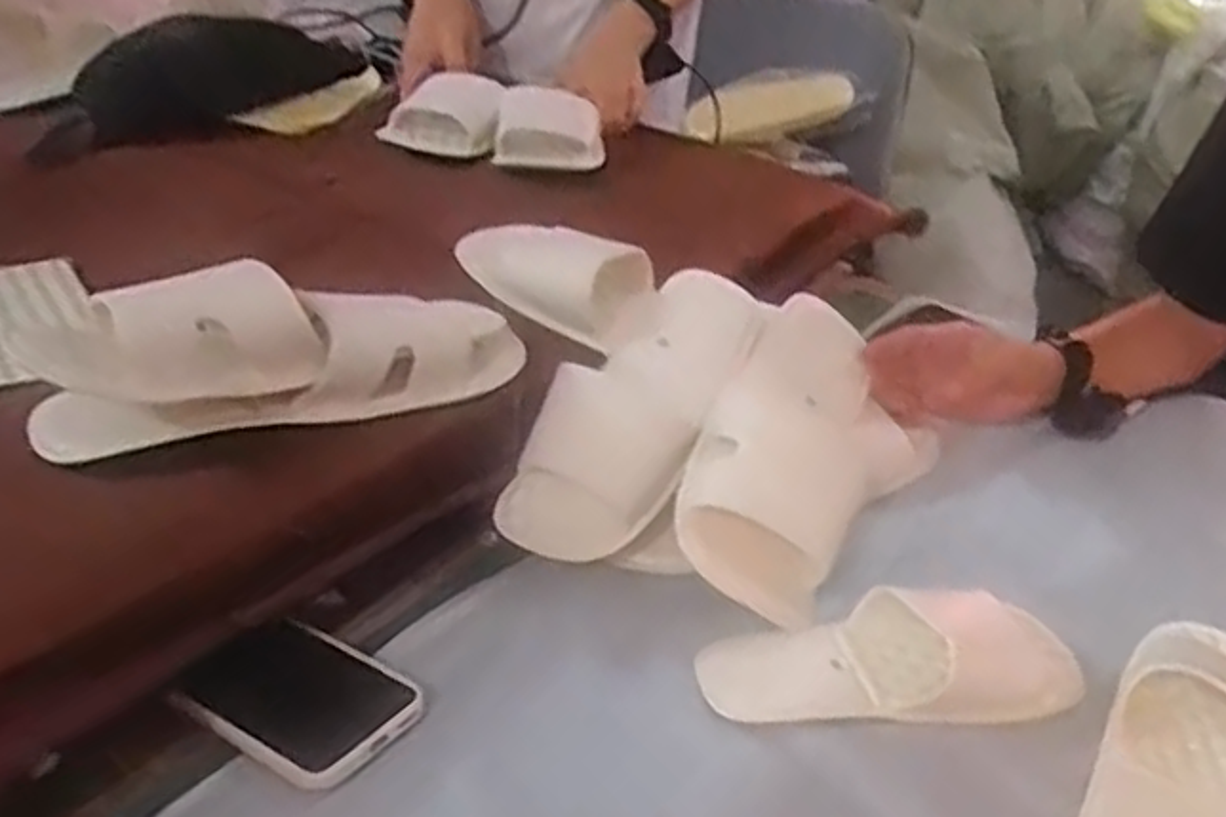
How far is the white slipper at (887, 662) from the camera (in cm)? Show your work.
Edges: (694, 660), (1076, 660)
Actual size parallel to the image plane ≈ 22.3 cm
Size in pixels = 1076 − 694 = 382 px
Focal length ≈ 1100 px
Distance = focal length × actual size ÷ size in pixels = 1100 × 22.3 ÷ 382 = 64.2 cm
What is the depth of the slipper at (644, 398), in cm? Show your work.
Edges: (702, 270), (548, 558)
Actual size parallel to the image plane ≈ 21.2 cm
Size in pixels = √((702 − 548)² + (558 − 270)²) = 327 px
Distance = focal length × actual size ÷ size in pixels = 1100 × 21.2 ÷ 327 = 71.3 cm
